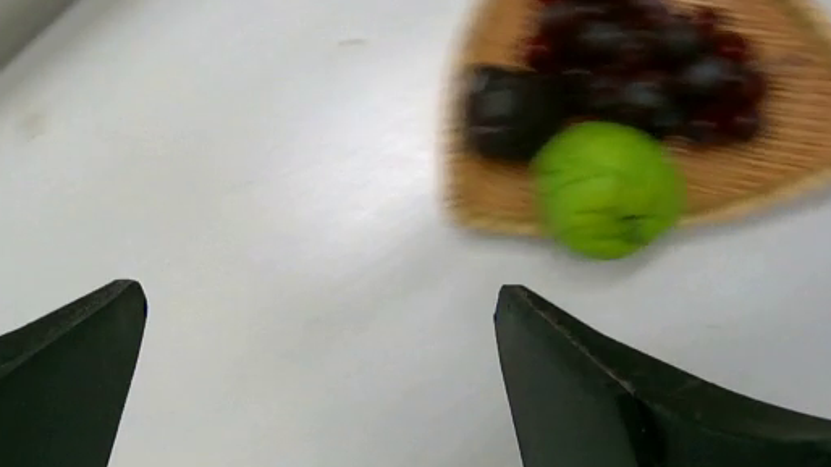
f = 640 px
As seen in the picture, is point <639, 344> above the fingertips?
No.
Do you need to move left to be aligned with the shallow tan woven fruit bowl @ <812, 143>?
No.
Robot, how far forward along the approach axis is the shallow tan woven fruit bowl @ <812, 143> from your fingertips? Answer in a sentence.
Depth-wise, along the approach, the shallow tan woven fruit bowl @ <812, 143> lies in front of the fingers by 16.4 centimeters.
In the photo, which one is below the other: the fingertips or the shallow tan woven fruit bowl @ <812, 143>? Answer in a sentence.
In the photo, the fingertips are below the shallow tan woven fruit bowl @ <812, 143>.
